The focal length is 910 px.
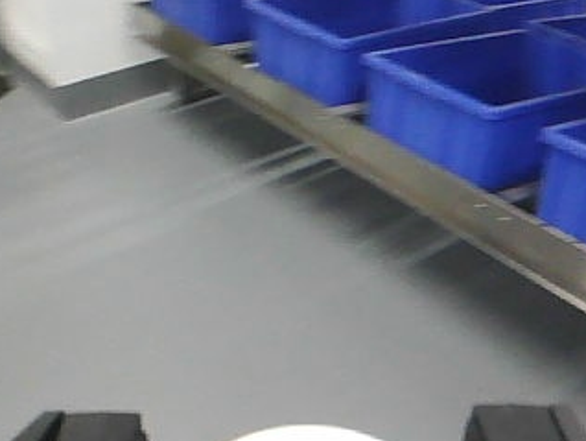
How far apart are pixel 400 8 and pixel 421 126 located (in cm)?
71.6

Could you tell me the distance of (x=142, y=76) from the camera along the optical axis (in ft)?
9.074

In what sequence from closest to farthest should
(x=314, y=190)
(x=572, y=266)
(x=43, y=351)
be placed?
(x=572, y=266), (x=43, y=351), (x=314, y=190)

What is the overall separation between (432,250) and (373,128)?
37.9 centimetres

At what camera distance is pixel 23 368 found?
1794 millimetres

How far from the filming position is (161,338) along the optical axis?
185.0 centimetres

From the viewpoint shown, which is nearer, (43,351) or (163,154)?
(43,351)

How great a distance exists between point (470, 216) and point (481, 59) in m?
0.477

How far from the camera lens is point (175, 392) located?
5.640 ft

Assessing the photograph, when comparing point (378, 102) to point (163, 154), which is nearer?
point (378, 102)

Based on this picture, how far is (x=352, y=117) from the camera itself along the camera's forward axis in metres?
1.895

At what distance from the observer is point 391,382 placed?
171.5 centimetres

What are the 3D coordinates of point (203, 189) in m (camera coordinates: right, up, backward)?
(-0.226, 0.080, -2.323)

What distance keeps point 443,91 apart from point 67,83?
4.591ft

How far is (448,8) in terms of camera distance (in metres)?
2.197

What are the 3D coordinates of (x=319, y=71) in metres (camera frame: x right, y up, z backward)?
(0.058, 0.317, -1.926)

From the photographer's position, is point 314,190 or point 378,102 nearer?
point 378,102

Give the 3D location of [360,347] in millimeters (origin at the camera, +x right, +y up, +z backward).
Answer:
(135, -251, -1804)

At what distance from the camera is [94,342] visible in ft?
6.063

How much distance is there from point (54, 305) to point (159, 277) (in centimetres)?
23.0

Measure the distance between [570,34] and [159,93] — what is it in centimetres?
126.8

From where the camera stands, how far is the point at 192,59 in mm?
2292

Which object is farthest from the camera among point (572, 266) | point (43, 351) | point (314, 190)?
point (314, 190)
